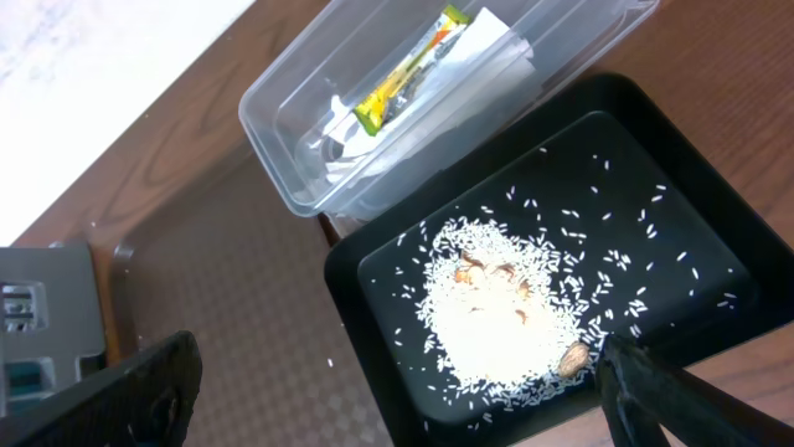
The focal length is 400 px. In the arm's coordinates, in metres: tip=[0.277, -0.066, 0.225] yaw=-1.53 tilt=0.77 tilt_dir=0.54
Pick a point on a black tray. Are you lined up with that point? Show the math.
Black tray: at (602, 122)
Going straight down, the gripper lands at: (525, 334)
Error right in the image ~ 0.067 m
Error up in the image ~ 0.158 m
Image right, in the arm's axes = (cos(yaw), sin(yaw)) = (cos(-1.53), sin(-1.53)) = (0.041, -0.999)
Image up, in the arm's axes = (-sin(yaw), cos(yaw)) = (0.999, 0.041)
Move = error right * image right + error up * image up = 0.067 * (0.041, -0.999) + 0.158 * (0.999, 0.041) = (0.161, -0.060) m
New position = tip + move = (0.277, -0.066) + (0.161, -0.060) = (0.438, -0.126) m
Distance to move = sqrt(0.161**2 + (-0.060)**2) = 0.172 m
Lined up (within 0.02 m)? 0.172 >= 0.02, so no
